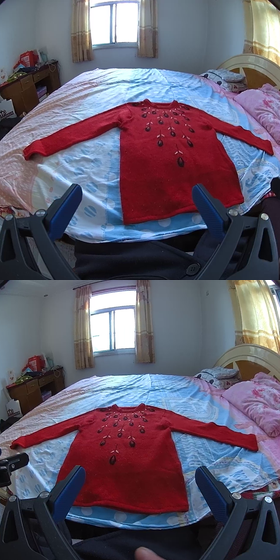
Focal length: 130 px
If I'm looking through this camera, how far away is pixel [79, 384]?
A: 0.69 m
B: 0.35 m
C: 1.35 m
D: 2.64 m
C
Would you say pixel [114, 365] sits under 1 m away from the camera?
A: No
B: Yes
A
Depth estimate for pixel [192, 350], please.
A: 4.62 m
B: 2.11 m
B
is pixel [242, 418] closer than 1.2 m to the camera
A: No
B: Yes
B
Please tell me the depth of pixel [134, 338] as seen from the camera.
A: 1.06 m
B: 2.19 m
B
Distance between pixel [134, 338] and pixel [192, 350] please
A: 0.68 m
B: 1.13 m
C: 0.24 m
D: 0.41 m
B
